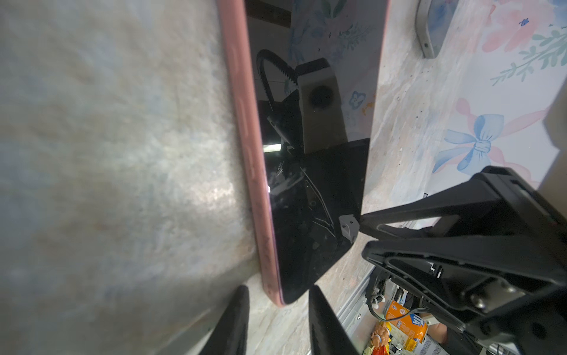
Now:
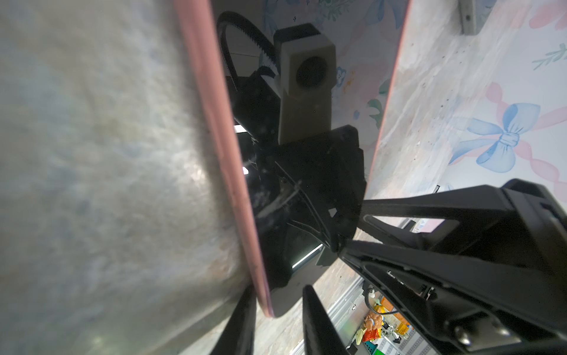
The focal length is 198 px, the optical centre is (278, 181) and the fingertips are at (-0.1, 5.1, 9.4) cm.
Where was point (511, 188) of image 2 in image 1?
[488, 172]
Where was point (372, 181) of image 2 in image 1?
[366, 182]
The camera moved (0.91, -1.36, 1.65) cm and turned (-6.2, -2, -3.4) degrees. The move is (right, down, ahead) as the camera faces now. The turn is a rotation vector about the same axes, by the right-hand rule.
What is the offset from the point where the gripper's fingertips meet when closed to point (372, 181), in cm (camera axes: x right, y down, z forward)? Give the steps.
Same point in image 1: (366, 182)
Lens distortion: small
With the camera's turn undone = (366, 182) rotated by (6.2, 2, 3.4) degrees = (375, 166)
Disparity in y = 166 - 181 = -15 px
Pixels from centre = 166 - 181 = -15 px
Depth = (focal length · move down - pixels from centre · move ahead) / disparity = (198 · (-1.36) - (-15) · 1.65) / (-15) = (-269.28 - (-24.75)) / (-15) = -244.53 / (-15) = 16.3 cm
Right of the camera = (x - centre x) · depth / focal length = (372 - 278) · 16.3 / 198 = 7.7 cm
Down from the camera = (y - centre y) · depth / focal length = (181 - 181) · 16.3 / 198 = 0.0 cm
Offset = (right, down, depth) - fingertips = (7.7, 0.0, 16.3) - (-0.1, 5.1, 9.4) = (7.8, -5.1, 6.9) cm
Between the fingers? no
